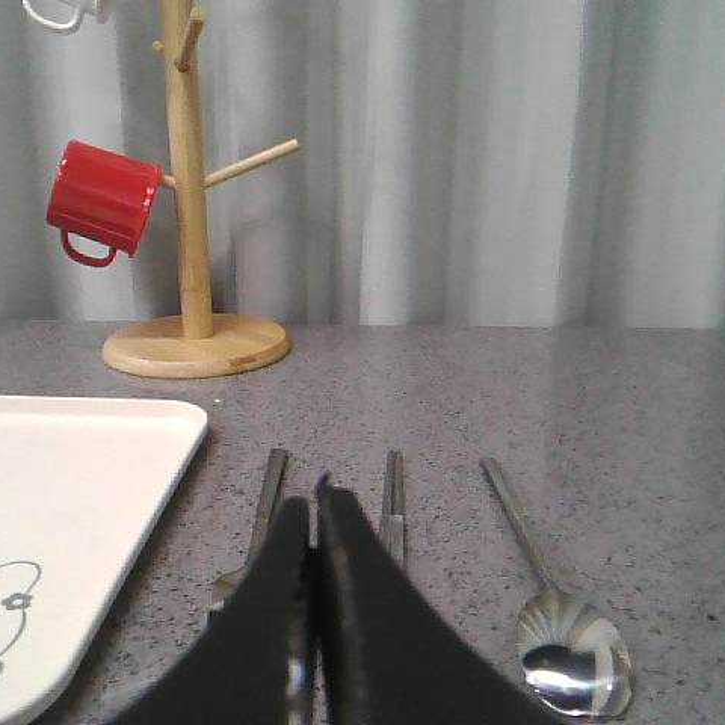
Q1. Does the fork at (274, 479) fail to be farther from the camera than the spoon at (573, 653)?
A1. No.

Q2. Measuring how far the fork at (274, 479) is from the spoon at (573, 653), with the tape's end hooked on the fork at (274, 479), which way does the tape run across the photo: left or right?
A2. Right.

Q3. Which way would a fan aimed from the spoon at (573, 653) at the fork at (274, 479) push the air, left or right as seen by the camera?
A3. Left.

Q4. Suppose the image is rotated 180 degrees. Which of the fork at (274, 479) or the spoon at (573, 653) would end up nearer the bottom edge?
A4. The fork.

